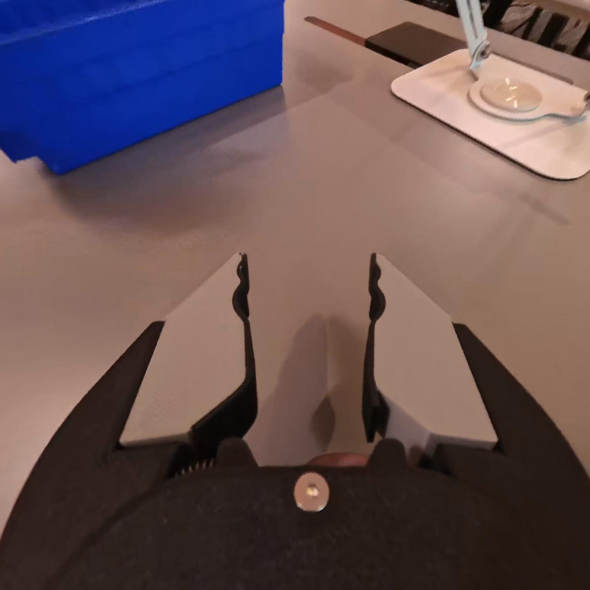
Operator: Compute the depth of the spot at pixel 565,250 in camera coordinates.
Robot: 22.1 centimetres.
Operator: How much larger is the depth of the spot at pixel 581,117 than that of the spot at pixel 65,251?
Robot: 4.4 centimetres.
Operator: Work out which of the spot at pixel 143,137 and the spot at pixel 203,558 is closer to the camera.
Robot: The spot at pixel 203,558.
Operator: I need the actual distance from the spot at pixel 565,250 to the spot at pixel 557,181, not the on-screen one.
Robot: 8.3 centimetres.
Operator: does the camera sit more than 60 centimetres from the spot at pixel 210,236
(Y/N)
Robot: N.
Operator: What's the z-distance of the spot at pixel 557,181 from the camera?
Robot: 25.8 centimetres.
Operator: How far is the spot at pixel 210,236 from the spot at pixel 65,251?
Robot: 11.4 centimetres.
